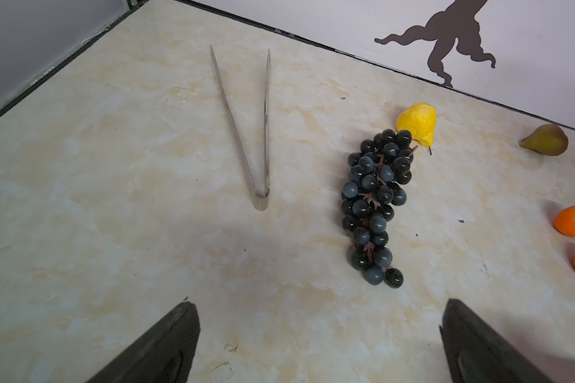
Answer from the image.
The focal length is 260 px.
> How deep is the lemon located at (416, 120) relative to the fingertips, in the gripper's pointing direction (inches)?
11.5 inches
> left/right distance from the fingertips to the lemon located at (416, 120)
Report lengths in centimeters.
right 14.4 centimeters
